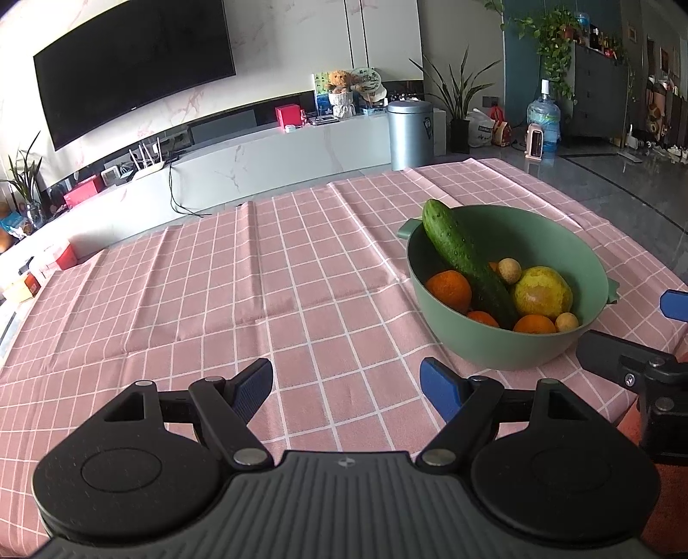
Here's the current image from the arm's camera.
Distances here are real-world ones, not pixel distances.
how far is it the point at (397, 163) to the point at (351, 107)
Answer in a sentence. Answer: The 3D distance between the point at (397, 163) and the point at (351, 107) comes to 0.4 meters.
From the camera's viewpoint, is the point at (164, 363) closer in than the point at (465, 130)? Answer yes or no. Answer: Yes
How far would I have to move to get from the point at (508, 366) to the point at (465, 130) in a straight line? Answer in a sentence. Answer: The point at (508, 366) and the point at (465, 130) are 2.1 meters apart.
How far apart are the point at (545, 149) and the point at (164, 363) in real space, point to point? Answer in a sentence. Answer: The distance separating the point at (545, 149) and the point at (164, 363) is roughly 2.6 meters.
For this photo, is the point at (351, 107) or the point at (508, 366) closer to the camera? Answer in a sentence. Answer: The point at (351, 107) and the point at (508, 366) differ in depth, and the closer of them is the point at (508, 366).
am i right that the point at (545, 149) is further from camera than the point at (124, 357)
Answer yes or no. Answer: Yes
